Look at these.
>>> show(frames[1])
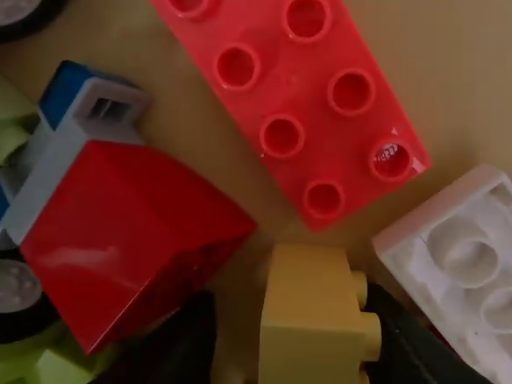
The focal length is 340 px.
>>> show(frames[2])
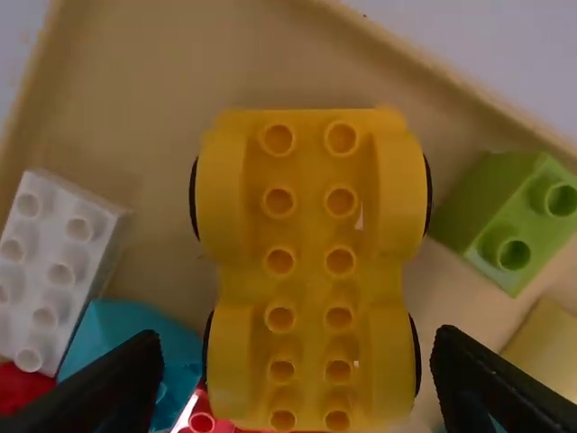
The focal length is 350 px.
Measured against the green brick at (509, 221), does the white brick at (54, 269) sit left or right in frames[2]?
left
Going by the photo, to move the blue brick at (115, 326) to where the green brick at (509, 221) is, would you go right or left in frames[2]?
right
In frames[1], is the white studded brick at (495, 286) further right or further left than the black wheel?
right
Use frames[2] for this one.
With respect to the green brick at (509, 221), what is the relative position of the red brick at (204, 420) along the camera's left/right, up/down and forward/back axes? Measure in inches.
3.5 to the left, 2.8 down, 1.2 forward
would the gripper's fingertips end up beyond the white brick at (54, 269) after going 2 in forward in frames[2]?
Yes
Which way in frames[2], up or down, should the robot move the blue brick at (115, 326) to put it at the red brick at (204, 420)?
down
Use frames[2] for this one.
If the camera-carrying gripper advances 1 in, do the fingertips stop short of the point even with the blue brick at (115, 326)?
No
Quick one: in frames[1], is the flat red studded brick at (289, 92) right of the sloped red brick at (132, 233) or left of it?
right
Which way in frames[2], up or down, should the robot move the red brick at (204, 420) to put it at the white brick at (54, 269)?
up
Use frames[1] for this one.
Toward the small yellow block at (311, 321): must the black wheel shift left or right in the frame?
right
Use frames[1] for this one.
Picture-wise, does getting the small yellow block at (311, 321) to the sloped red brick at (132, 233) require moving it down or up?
up
